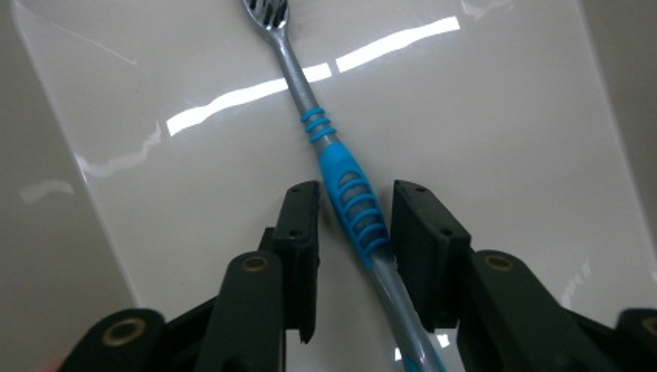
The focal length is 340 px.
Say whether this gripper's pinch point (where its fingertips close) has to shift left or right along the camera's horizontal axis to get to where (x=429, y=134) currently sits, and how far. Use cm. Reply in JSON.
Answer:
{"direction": "right", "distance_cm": 2.4}

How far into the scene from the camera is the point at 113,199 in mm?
113

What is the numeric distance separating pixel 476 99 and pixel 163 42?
0.345 feet

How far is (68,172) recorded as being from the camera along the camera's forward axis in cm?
10.8

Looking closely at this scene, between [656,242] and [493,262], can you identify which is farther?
[656,242]

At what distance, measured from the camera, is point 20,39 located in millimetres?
107

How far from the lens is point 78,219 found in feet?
0.35

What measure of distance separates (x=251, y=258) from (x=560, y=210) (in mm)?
106

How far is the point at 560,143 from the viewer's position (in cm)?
11.3

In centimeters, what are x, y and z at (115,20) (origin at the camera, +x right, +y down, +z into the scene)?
(-6.9, -5.4, 10.9)

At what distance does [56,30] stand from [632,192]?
19.9 cm

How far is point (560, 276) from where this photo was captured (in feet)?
0.38

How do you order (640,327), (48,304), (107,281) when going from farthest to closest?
(107,281) → (48,304) → (640,327)

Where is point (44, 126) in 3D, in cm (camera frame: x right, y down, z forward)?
(-8.9, -1.9, 10.5)

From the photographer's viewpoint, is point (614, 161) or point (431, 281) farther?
point (614, 161)

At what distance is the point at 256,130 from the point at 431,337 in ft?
0.30

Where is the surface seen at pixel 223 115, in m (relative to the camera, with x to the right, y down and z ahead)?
(-0.034, -0.023, 0.111)

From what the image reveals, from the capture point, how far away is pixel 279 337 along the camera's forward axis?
0.162 feet

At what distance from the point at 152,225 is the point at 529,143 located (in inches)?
5.14

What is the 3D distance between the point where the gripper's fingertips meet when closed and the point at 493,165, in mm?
47

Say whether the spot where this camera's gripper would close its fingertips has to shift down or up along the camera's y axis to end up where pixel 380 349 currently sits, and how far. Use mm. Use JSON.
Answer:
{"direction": "down", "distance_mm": 51}

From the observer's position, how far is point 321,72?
0.11 meters

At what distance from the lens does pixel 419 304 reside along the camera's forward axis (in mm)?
75

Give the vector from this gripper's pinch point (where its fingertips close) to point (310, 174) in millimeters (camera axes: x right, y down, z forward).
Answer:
(-16, -10, 0)

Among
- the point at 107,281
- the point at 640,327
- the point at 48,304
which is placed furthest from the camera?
the point at 107,281

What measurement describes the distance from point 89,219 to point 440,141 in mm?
119

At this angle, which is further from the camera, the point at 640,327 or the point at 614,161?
the point at 614,161
